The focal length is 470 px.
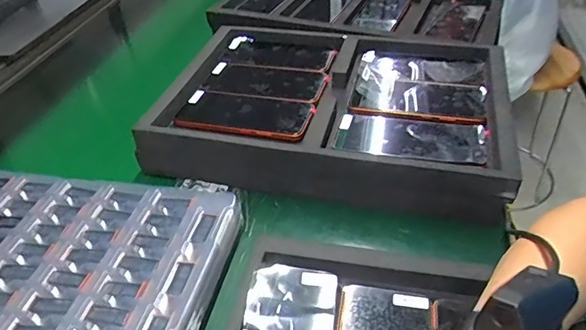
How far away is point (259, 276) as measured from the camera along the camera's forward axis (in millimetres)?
415

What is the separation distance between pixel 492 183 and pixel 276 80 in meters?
0.317

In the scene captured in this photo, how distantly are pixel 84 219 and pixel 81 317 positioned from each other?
0.123 m

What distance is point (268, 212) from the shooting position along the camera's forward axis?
0.548 meters

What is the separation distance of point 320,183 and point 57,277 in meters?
0.281

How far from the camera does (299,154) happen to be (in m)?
0.520

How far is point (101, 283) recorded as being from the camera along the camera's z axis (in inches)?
16.69

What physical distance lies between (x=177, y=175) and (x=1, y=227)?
19.5 cm

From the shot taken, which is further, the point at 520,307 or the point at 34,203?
the point at 34,203

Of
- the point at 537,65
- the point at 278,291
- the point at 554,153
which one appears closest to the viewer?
the point at 278,291

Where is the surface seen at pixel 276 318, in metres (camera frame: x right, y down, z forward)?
(-0.014, 0.129, 0.398)

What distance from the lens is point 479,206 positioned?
50.1 cm

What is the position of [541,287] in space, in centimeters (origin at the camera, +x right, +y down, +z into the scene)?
(14.3, 7.1, 27.2)

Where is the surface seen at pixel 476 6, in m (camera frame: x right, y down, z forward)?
(0.323, -0.279, 0.833)

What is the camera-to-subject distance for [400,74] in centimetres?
67.5

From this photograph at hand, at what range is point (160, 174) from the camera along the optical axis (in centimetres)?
59.7

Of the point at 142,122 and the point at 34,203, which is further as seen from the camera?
the point at 142,122

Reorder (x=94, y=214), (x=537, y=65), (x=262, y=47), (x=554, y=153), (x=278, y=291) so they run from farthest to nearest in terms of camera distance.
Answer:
(x=554, y=153)
(x=537, y=65)
(x=262, y=47)
(x=94, y=214)
(x=278, y=291)

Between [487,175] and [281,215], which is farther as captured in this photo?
[281,215]

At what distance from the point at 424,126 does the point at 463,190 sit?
11.0cm

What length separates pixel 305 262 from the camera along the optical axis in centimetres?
44.9

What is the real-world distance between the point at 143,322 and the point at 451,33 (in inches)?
25.76

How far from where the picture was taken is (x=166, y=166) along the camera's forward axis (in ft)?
1.923
